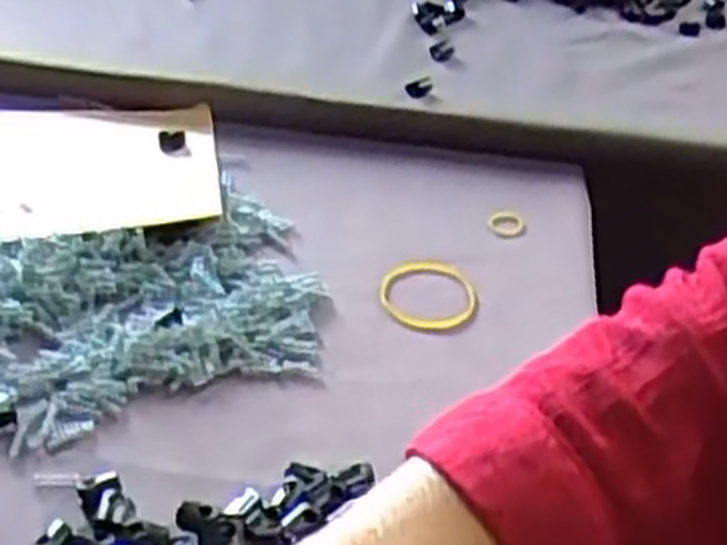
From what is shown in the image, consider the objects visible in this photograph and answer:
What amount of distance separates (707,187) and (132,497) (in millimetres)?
426

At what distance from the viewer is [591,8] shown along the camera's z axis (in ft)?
2.607

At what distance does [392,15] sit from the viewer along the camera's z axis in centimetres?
76.7

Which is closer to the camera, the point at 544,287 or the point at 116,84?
the point at 544,287

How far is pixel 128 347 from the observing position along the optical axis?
0.458 metres

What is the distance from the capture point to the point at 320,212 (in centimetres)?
57.4

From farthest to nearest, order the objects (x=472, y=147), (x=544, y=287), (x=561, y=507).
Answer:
(x=472, y=147) → (x=544, y=287) → (x=561, y=507)

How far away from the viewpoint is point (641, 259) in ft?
2.265

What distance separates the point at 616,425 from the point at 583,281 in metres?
0.254

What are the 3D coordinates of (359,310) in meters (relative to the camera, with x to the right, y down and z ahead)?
(-0.002, 0.017, 0.507)

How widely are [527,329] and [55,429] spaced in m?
0.208

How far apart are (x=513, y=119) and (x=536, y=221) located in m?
0.092

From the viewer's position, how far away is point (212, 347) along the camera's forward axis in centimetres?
46.5

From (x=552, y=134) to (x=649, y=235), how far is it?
9.8 cm

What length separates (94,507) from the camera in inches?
15.47

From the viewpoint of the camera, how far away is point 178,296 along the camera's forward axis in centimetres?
49.4

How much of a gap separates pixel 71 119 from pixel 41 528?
0.314 m

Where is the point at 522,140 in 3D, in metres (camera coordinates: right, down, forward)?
(0.091, -0.076, 0.636)

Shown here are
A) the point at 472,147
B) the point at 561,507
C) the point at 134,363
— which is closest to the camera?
the point at 561,507

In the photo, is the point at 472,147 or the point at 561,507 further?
the point at 472,147

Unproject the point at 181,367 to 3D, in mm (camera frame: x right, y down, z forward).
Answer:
(-73, 39, 455)

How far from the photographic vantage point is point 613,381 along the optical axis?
0.967 feet

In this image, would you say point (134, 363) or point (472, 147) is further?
point (472, 147)
